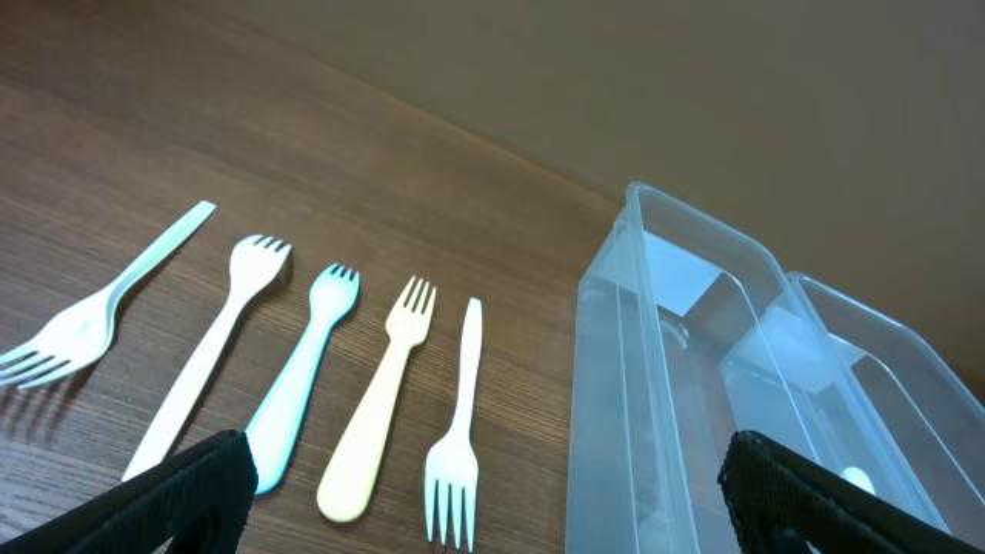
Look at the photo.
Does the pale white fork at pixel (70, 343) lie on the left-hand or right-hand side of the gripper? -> Left.
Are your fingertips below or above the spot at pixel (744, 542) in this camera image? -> Above.
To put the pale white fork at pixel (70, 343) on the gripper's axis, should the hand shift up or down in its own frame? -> Down.
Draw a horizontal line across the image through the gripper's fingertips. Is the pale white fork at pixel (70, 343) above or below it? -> Above.
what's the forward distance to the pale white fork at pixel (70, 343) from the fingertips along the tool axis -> Approx. 109 millimetres.
